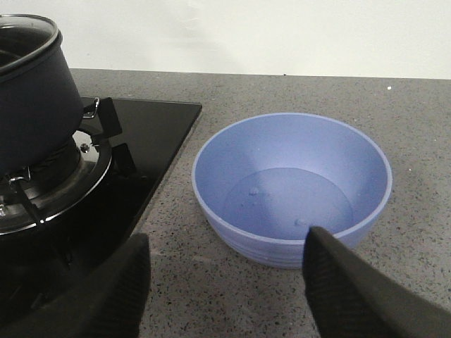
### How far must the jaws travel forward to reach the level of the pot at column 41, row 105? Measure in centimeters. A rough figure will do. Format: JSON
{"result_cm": 20}

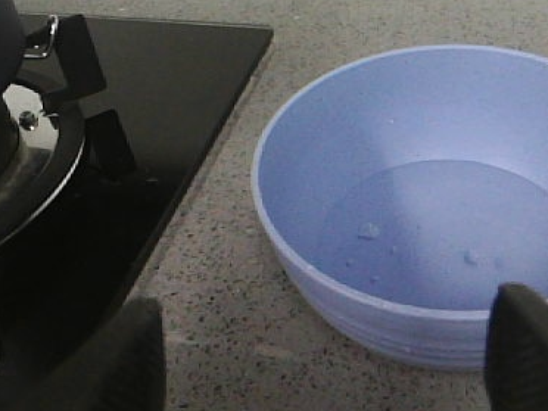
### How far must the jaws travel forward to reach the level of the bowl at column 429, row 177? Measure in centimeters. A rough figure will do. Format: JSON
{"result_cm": 21}

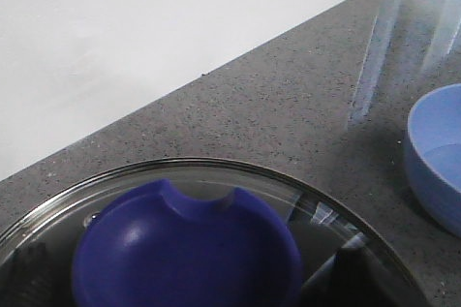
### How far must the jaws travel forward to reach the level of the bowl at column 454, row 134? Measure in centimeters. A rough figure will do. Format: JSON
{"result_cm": 29}

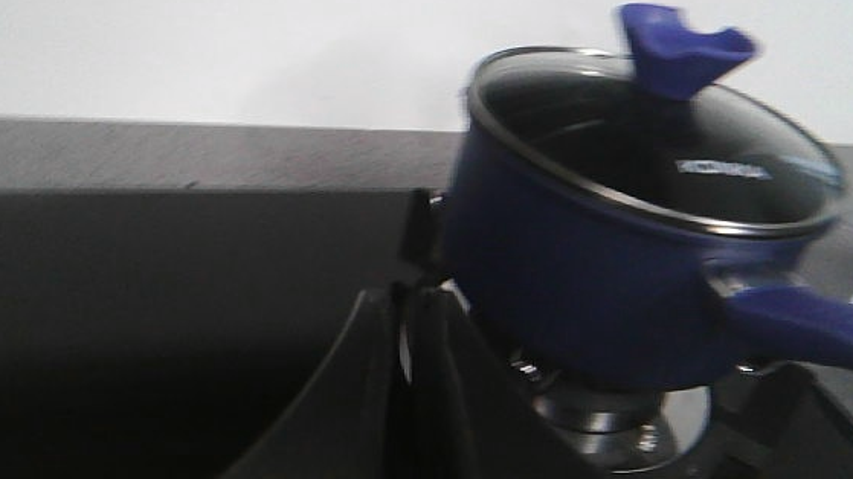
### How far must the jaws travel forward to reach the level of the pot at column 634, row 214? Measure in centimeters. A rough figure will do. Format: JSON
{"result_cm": 14}

